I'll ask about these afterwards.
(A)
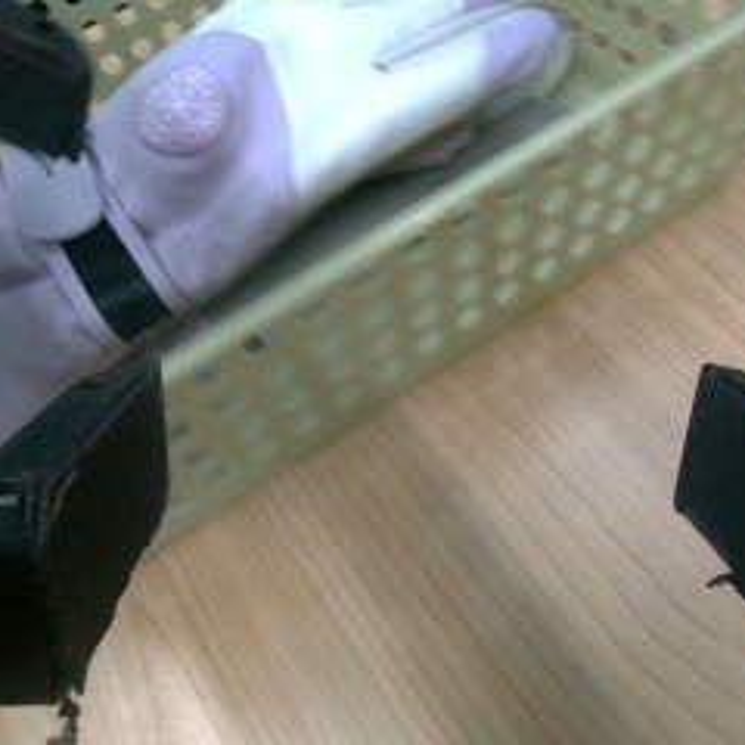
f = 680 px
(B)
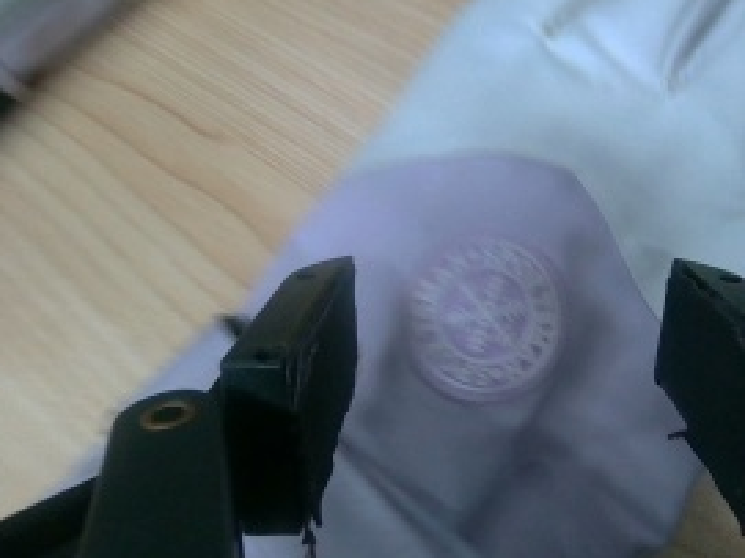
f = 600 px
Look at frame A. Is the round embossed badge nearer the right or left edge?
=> left
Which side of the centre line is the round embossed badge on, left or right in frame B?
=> right
